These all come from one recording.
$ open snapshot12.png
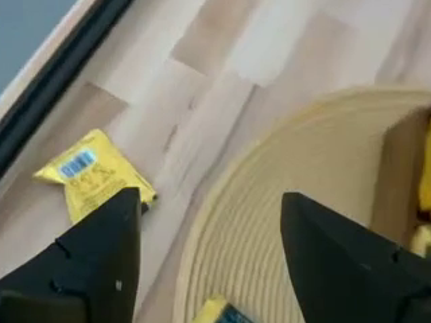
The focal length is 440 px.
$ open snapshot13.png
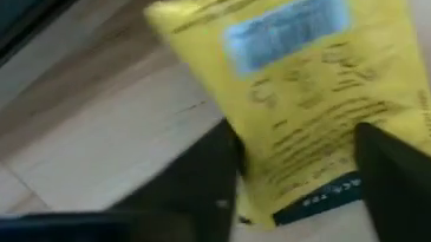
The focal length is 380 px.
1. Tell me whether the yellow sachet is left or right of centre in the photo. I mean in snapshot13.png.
right
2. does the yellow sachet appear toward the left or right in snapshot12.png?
left
